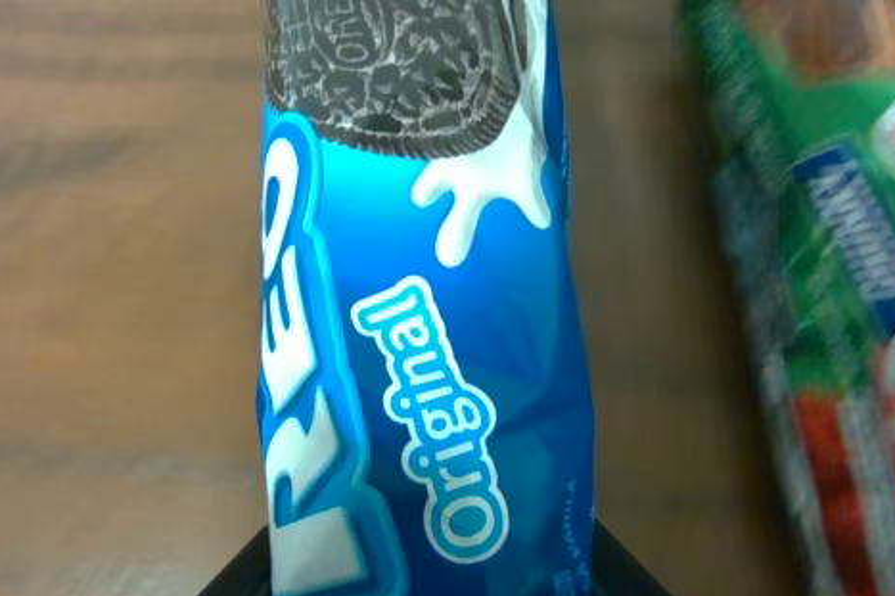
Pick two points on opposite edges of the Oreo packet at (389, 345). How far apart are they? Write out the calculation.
True size: about 3.9 cm
Opposite edges: (261, 350), (580, 339)
Size in the image = sqrt((580 - 261)^2 + (350 - 339)^2) = 319 px
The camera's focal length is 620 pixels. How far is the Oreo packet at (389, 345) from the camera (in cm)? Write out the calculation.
Depth = focal length * true size / size in the image = 620 * 3.9 / 319 = 7.6 cm
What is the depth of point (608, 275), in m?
0.110
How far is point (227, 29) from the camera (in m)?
0.121
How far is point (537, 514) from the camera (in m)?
0.068
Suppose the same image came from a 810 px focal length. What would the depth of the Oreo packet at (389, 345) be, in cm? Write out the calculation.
Depth = focal length * true size / size in the image = 810 * 3.9 / 319 = 9.9 cm
